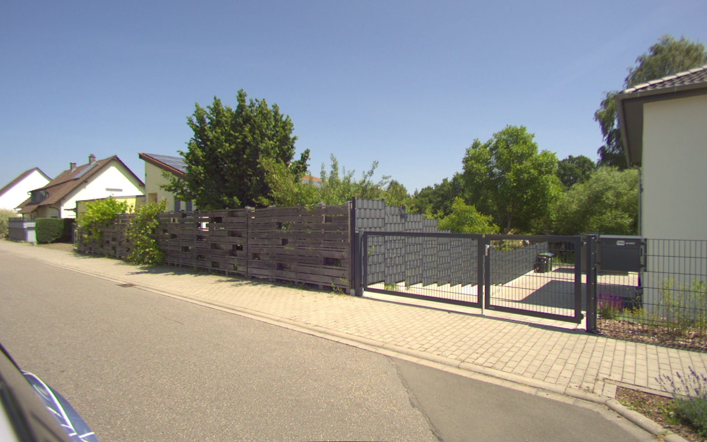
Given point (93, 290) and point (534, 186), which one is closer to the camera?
point (93, 290)

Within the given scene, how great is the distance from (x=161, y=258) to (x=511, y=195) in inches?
1091

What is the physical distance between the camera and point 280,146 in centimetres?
1057

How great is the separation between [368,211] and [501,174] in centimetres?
2959

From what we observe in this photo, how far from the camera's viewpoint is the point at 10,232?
31.6 metres

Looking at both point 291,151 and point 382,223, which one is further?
point 291,151

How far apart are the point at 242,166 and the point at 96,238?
11.3m

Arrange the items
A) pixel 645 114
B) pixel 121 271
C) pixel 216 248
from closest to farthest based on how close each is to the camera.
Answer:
pixel 645 114 → pixel 216 248 → pixel 121 271

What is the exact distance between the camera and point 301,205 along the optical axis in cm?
865

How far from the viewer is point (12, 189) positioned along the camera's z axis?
69.2m

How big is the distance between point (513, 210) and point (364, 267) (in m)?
31.1

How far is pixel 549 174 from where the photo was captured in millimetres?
32476

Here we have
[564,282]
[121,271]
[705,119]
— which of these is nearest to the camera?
[705,119]

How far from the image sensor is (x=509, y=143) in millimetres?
32849

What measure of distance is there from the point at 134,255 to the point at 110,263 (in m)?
1.57

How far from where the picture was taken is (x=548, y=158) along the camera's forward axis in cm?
3127

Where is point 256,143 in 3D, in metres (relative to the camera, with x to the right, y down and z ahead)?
(-2.45, -1.98, 9.78)

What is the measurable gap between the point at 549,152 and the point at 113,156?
43231 mm

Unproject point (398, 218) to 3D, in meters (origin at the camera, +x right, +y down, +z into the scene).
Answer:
(1.25, -0.04, 9.07)

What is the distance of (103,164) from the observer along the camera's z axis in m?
38.8

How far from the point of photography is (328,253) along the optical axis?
8023 millimetres

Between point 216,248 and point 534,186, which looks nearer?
point 216,248

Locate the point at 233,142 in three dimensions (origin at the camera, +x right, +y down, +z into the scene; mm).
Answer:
(-3324, -2172, 10651)
